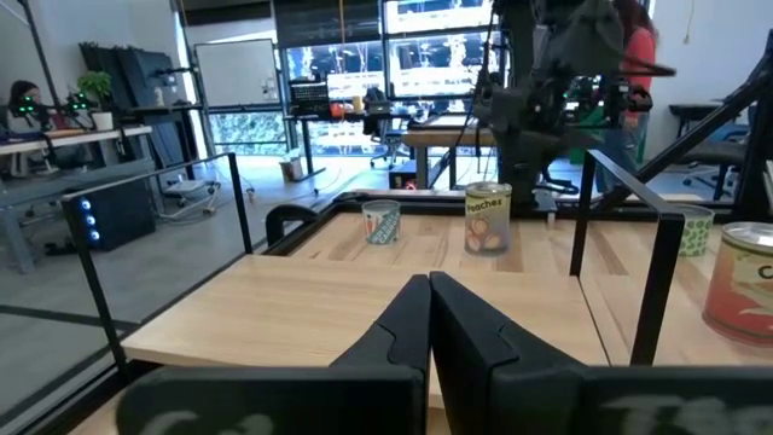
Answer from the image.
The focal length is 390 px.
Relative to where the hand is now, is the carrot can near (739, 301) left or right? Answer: right
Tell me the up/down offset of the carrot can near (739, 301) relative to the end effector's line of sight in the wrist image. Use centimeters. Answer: 14.0 cm down
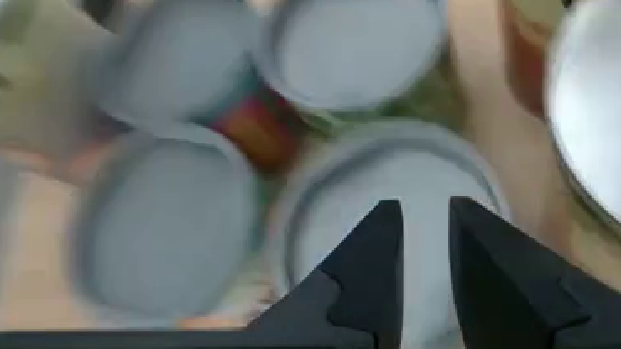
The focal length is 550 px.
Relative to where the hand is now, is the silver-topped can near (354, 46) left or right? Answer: left
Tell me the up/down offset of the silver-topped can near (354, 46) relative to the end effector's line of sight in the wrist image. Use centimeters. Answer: 2.2 cm up
